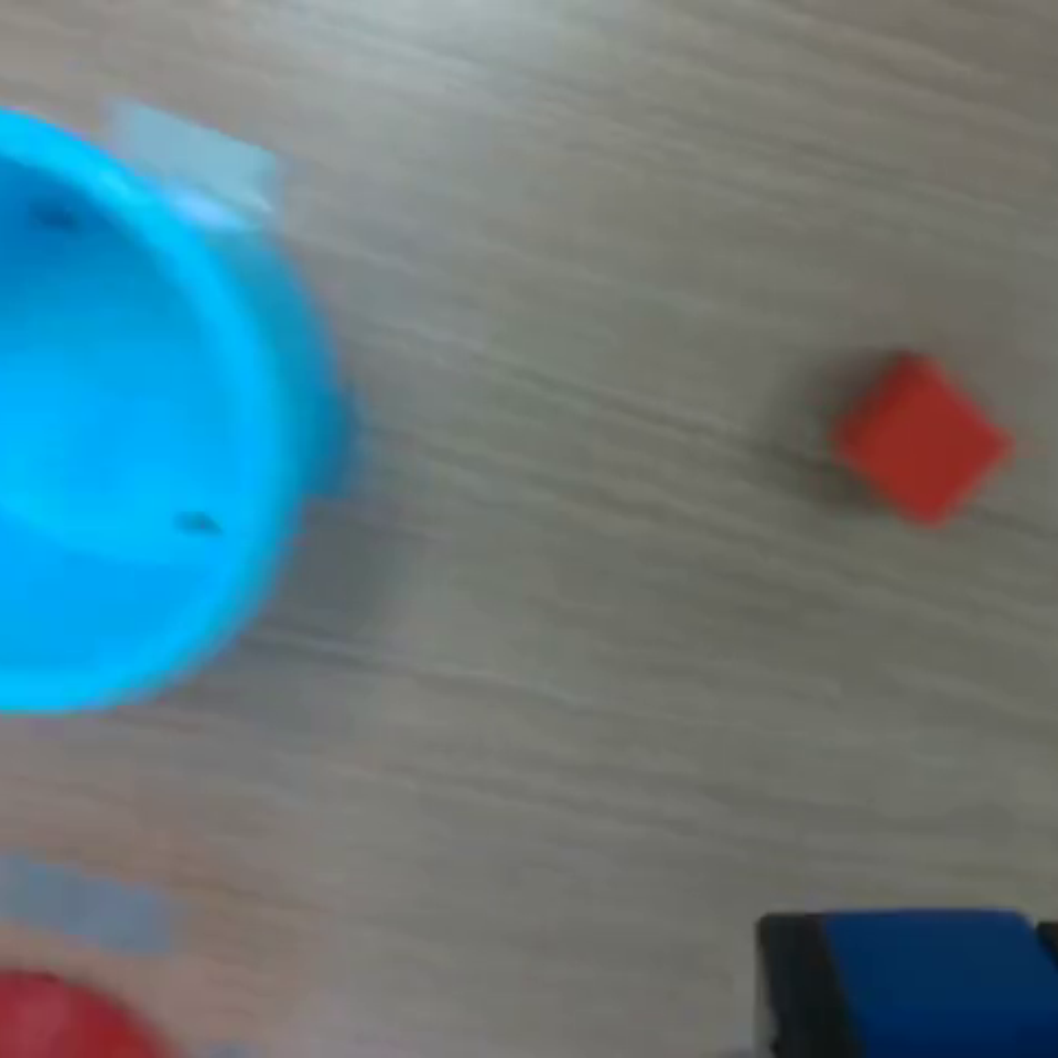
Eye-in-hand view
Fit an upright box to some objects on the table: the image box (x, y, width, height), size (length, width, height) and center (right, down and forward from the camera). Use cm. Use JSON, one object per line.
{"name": "red cube", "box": [835, 355, 177, 170], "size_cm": [2.7, 2.6, 2.7], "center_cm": [8.1, -2.0, 27.8]}

